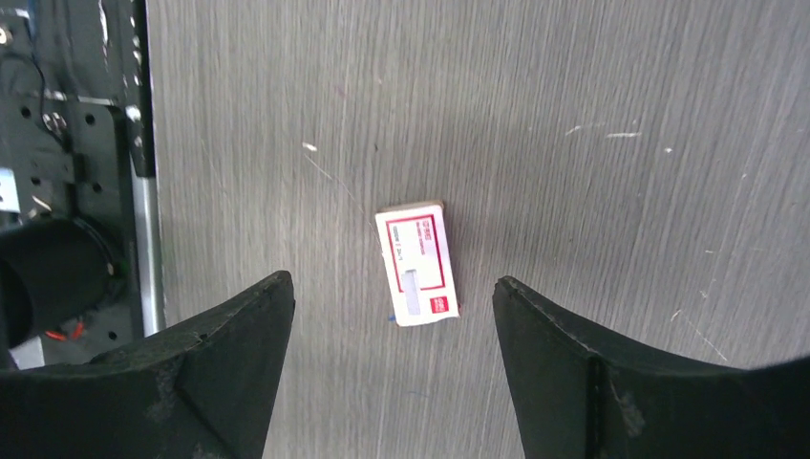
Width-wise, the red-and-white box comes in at 3.6 cm.
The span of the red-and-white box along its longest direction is 6.9 cm.
